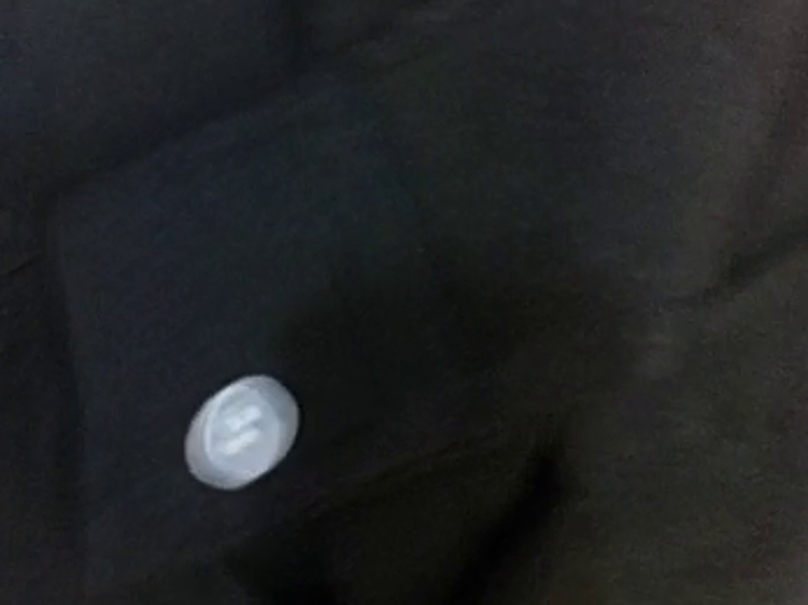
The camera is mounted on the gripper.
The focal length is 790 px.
If this photo were flipped top to bottom, which half would the part of the black cloth at (634, 110) appear in, left or right?

right

Sorting detections by x descending, would the black cloth at (634, 110) come before or after an object sitting exactly at the image centre?

before

